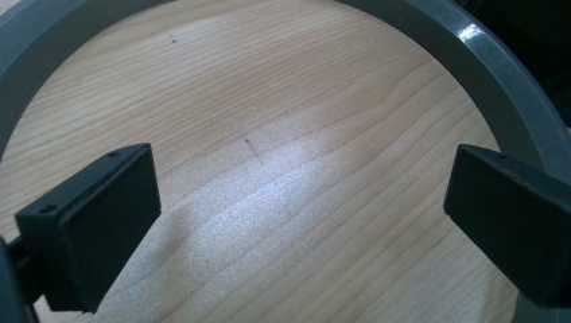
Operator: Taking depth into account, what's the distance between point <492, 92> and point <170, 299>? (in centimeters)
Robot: around 17.7 centimeters
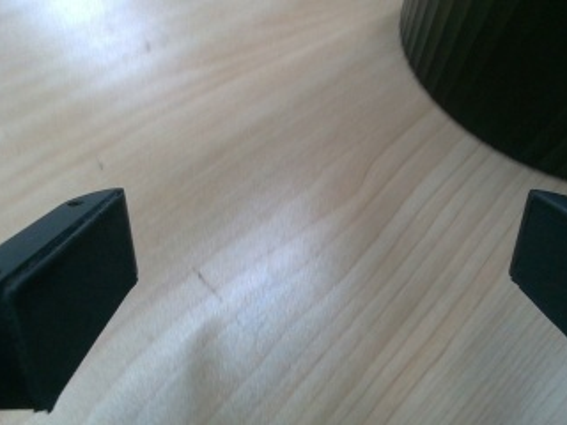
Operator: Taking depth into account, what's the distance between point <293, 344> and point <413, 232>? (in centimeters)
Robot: around 6.8 centimeters
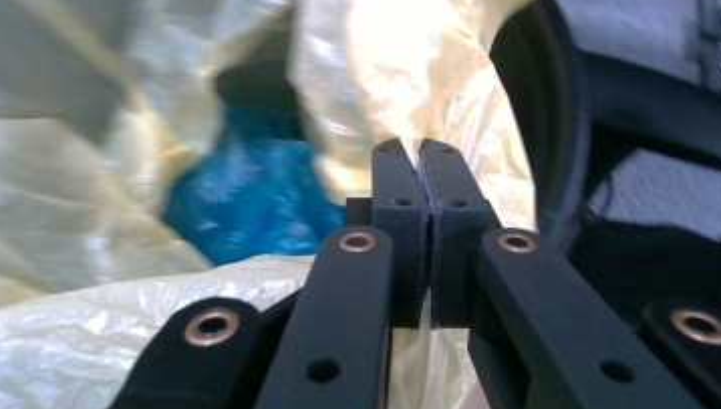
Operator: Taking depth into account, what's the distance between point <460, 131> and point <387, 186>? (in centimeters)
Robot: around 4.8 centimeters
